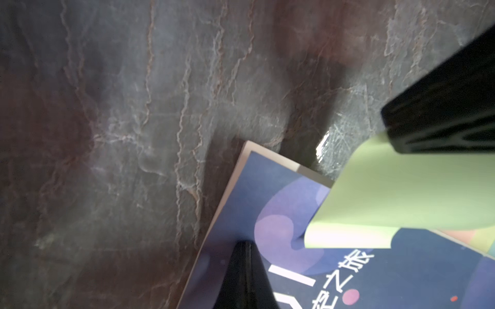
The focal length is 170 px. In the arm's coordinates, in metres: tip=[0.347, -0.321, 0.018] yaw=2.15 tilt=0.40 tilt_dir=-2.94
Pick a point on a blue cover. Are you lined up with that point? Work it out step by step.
Blue cover: at (401, 280)
Spot straight below the gripper: (244, 242)
Error right in the image ≈ 0.101 m
Error up in the image ≈ -0.028 m
Image right, in the arm's axes = (cos(yaw), sin(yaw)) = (cos(2.15), sin(2.15)) = (-0.547, 0.837)
Image up, in the arm's axes = (-sin(yaw), cos(yaw)) = (-0.837, -0.547)
Move = error right × image right + error up × image up = 0.101 × (-0.547, 0.837) + (-0.028) × (-0.837, -0.547) = (-0.032, 0.100) m
New position = tip + move = (0.347, -0.321) + (-0.032, 0.100) = (0.315, -0.221) m
Length of the move = √((-0.032)² + 0.100²) = 0.105 m
Lined up (within 0.02 m)? 0.105 ≥ 0.02, so no
